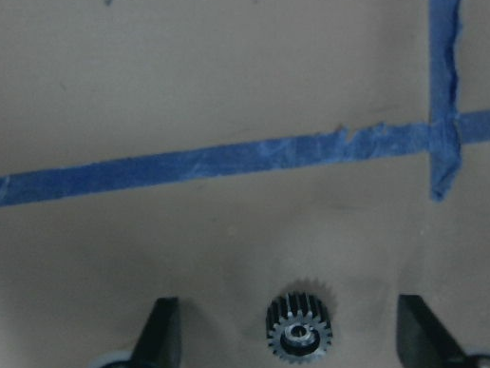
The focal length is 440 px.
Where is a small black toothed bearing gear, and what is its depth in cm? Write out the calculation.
Position in the image: (299, 329)
Edges: (296, 292), (301, 363)
Span in the image = √((301 − 296)² + (363 − 292)²) = 71 px
Physical span ≈ 2.4 cm
Depth = focal length × physical span / span in the image = 440 × 2.4 / 71 = 14.9 cm
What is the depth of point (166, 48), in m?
0.127
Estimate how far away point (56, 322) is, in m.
0.154
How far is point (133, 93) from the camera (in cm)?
13.1
